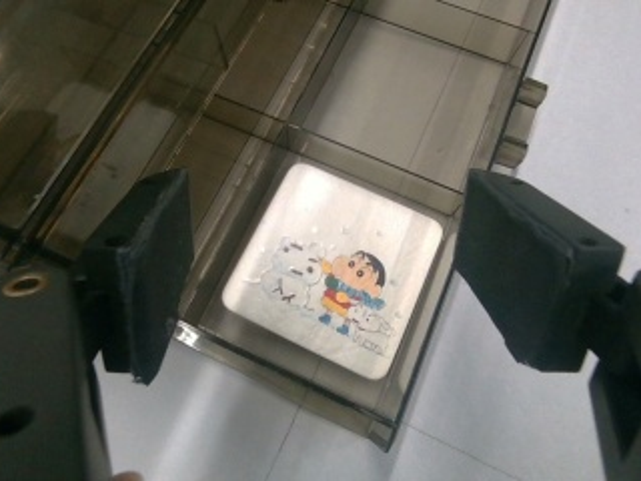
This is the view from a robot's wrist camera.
<question>How far does the smoky translucent divided box at (345, 91) lie from the point of view of this shot in millimeters? Write NOT_FOUND for anything that's not in the picture.</question>
<answer>174 millimeters</answer>
<question>What depth does the camera see the white square card at in millimeters? Write NOT_FOUND for anything that's not in the picture.</question>
<answer>149 millimeters</answer>
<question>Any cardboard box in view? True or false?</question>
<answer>False</answer>
